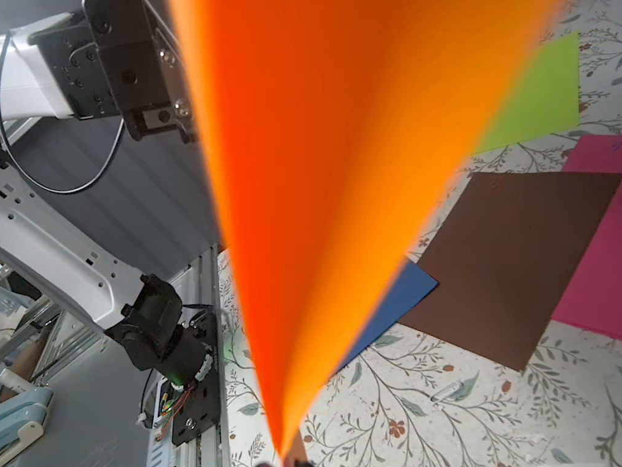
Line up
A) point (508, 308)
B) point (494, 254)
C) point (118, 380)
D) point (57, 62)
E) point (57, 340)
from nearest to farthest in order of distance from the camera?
1. point (57, 62)
2. point (508, 308)
3. point (494, 254)
4. point (118, 380)
5. point (57, 340)

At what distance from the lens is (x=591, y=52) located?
0.551 metres

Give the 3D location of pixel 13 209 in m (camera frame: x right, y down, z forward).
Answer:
(-0.308, -0.022, 0.405)

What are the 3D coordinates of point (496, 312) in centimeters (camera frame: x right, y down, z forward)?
(16.4, 6.6, 37.6)

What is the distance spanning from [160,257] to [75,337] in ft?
1.100

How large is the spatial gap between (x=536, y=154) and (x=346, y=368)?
0.310 metres

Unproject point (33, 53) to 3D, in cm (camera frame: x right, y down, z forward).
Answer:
(-19.6, -11.8, 28.3)

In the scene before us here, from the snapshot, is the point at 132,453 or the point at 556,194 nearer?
the point at 556,194

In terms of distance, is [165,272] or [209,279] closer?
[209,279]

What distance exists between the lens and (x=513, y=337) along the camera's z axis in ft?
1.150

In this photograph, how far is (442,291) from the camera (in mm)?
425

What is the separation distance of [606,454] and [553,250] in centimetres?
17.1

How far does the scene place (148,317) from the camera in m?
0.477

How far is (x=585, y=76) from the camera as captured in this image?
526mm

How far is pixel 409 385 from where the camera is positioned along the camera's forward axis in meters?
0.374

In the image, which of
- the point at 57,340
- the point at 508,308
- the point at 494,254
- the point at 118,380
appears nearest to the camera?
the point at 508,308

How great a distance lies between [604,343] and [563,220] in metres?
0.128

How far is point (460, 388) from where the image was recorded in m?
0.346

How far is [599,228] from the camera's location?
1.234ft

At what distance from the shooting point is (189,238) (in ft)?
2.744

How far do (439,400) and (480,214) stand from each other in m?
0.207

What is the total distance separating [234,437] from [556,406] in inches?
12.48

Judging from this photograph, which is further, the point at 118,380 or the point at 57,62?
the point at 118,380
